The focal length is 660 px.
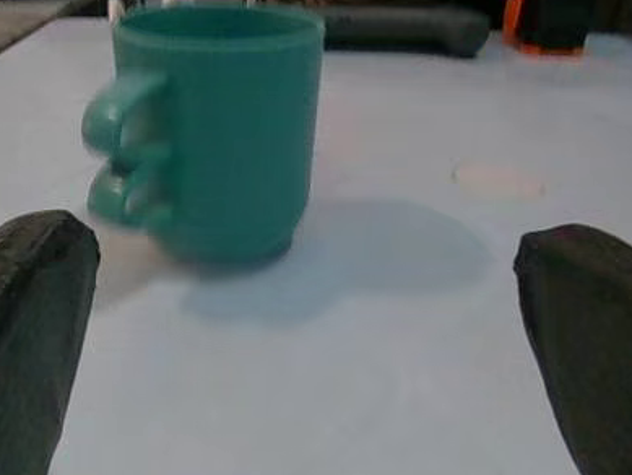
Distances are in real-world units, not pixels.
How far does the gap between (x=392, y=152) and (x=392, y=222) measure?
8.8 cm

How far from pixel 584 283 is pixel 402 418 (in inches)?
5.27

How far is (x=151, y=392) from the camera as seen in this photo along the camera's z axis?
8.34 inches

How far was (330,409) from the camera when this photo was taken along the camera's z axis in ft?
0.70

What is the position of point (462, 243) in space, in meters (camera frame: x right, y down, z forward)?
(0.066, 0.003, 0.310)

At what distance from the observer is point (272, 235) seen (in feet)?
0.86

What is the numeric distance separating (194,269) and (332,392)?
0.289 feet

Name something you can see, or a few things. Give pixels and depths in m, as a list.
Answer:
- mug (220, 129): 0.228 m

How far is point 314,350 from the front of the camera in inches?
9.33

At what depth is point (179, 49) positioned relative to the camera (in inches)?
8.50

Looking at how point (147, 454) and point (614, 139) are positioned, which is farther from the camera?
point (614, 139)

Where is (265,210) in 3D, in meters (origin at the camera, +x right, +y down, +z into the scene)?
(-0.020, -0.010, 0.254)

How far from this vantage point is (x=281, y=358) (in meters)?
0.23

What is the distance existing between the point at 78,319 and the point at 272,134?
6.13 inches

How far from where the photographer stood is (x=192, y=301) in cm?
25.6

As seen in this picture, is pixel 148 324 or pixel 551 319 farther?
pixel 148 324

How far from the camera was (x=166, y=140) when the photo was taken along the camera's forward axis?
0.23 m
